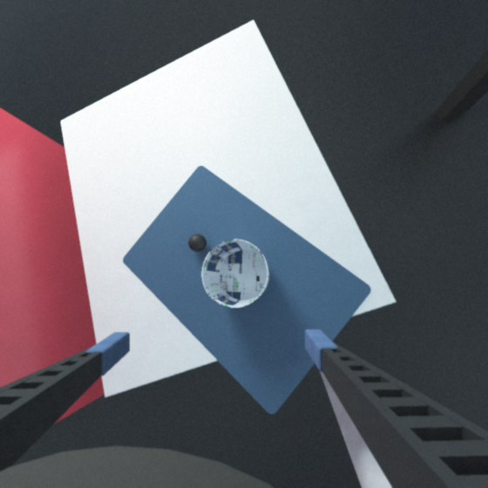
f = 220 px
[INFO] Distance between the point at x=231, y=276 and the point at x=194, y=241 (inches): 5 in
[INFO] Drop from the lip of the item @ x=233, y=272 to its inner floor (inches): 3 in
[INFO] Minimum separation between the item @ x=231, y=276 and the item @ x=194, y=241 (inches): 2 in
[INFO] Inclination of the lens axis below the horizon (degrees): 74 degrees
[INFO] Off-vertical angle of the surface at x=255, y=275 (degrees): 90 degrees
